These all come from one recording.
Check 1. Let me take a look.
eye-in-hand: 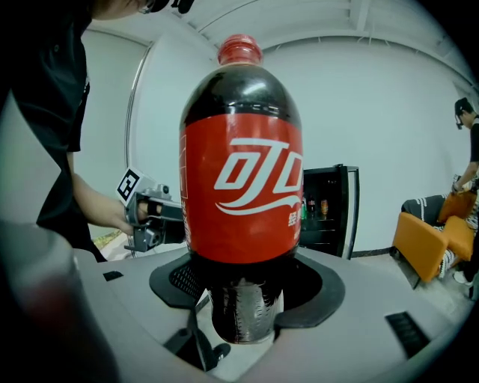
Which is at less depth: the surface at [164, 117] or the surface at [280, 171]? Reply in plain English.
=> Of the surface at [164, 117] and the surface at [280, 171], the camera is closer to the surface at [280, 171].
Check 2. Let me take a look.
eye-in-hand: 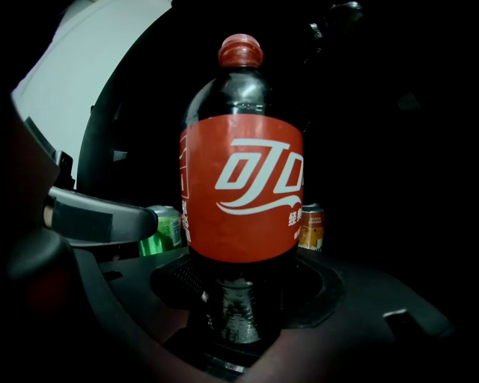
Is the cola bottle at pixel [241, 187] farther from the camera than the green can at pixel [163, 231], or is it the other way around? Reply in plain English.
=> Of the cola bottle at pixel [241, 187] and the green can at pixel [163, 231], the one sitting further away is the green can.
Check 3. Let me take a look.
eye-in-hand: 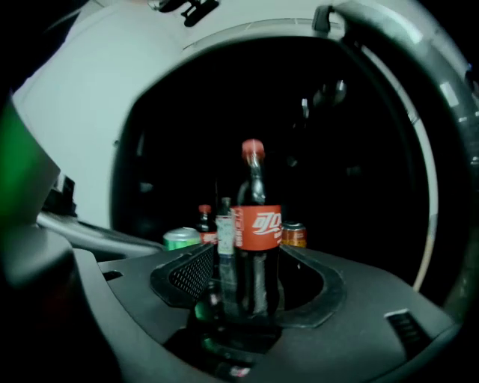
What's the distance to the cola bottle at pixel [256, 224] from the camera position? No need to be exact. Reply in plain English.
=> Relative to the camera, the cola bottle at pixel [256, 224] sits at a depth of 8cm.
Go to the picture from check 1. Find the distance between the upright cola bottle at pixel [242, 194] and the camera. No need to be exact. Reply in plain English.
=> From where the picture was taken, the upright cola bottle at pixel [242, 194] is about 5cm away.
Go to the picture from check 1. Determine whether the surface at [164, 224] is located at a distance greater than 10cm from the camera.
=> Yes
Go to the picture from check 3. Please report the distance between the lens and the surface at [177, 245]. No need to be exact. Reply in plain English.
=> The z-distance from the camera to the surface at [177, 245] is 14cm.
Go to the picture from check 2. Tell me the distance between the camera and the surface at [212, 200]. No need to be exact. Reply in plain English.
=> The estimated depth of the surface at [212, 200] from the camera is 5cm.
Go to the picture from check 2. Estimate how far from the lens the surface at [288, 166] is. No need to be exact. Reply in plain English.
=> The surface at [288, 166] appears at a camera distance of 6cm.
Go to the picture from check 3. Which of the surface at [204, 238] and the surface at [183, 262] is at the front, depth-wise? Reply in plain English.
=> Of the surface at [204, 238] and the surface at [183, 262], the shallower in depth is the surface at [183, 262].
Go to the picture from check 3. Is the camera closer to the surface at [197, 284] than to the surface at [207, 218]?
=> Yes
